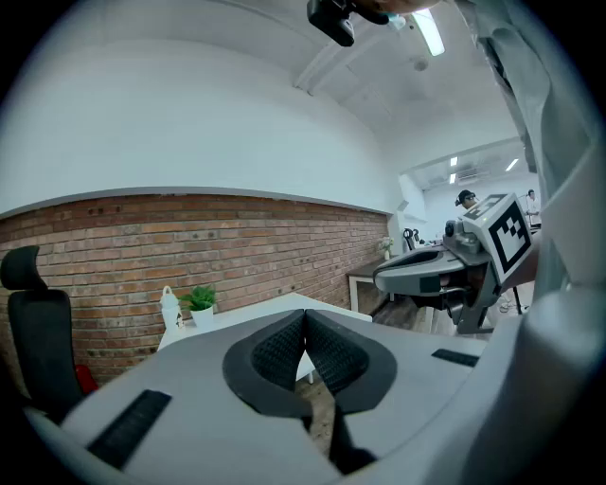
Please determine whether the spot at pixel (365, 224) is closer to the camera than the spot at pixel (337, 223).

no

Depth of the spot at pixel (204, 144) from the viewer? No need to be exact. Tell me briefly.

622 millimetres or so.

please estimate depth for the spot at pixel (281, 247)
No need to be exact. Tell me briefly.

It's about 1036 millimetres away.

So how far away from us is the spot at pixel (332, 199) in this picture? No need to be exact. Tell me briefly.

Roughly 1247 millimetres.

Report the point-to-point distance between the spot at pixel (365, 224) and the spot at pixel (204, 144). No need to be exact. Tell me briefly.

About 1947 millimetres, straight-line.

